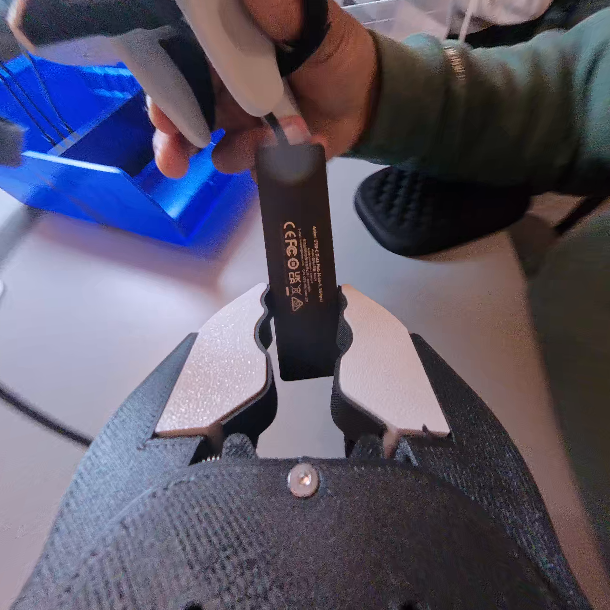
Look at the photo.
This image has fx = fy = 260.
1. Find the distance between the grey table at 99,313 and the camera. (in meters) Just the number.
0.257
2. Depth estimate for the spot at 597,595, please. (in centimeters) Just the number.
14.9
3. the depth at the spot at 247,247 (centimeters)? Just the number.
28.8
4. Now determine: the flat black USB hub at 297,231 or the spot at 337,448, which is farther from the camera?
spot at 337,448
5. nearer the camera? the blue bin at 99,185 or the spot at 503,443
spot at 503,443
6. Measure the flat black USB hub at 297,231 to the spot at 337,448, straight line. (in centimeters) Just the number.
16.1
